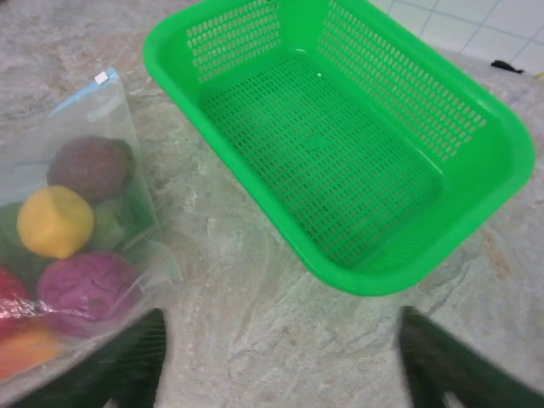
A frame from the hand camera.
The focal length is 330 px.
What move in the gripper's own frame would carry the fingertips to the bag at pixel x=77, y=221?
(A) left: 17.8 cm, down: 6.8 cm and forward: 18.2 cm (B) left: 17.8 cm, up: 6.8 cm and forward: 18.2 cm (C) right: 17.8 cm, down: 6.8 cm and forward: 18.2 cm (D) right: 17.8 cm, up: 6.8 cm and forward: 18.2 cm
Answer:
(A) left: 17.8 cm, down: 6.8 cm and forward: 18.2 cm
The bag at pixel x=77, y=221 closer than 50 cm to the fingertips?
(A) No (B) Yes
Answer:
(B) Yes
